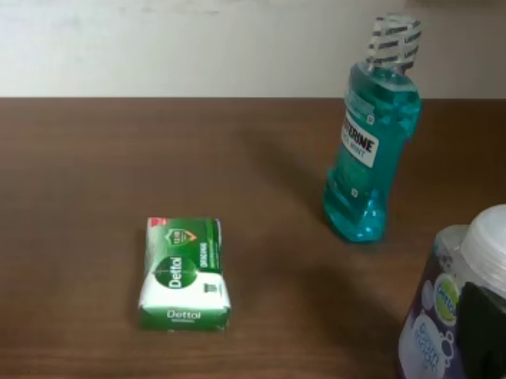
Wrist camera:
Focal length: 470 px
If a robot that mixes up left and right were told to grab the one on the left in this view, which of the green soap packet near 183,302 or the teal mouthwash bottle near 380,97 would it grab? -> The teal mouthwash bottle
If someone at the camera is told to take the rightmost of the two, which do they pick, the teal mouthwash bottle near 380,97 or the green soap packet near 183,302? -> The teal mouthwash bottle
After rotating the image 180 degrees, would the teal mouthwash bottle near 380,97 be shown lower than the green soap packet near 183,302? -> Yes
